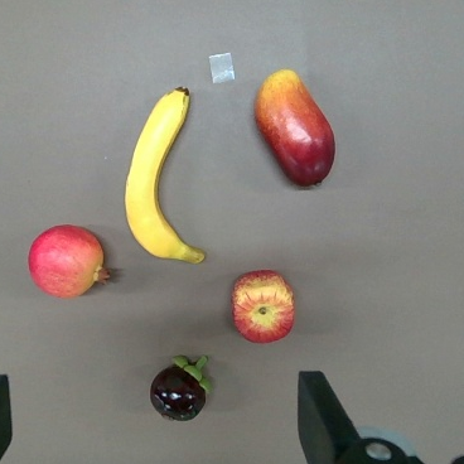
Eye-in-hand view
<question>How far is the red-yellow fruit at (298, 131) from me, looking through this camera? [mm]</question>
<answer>477</answer>
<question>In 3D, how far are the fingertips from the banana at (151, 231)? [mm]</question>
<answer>357</answer>
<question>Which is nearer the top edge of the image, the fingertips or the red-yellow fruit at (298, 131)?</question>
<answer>the red-yellow fruit at (298, 131)</answer>
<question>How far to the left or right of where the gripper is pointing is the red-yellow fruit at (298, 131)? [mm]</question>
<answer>right by 117</answer>
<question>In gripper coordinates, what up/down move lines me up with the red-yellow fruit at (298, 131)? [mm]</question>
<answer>up by 101</answer>
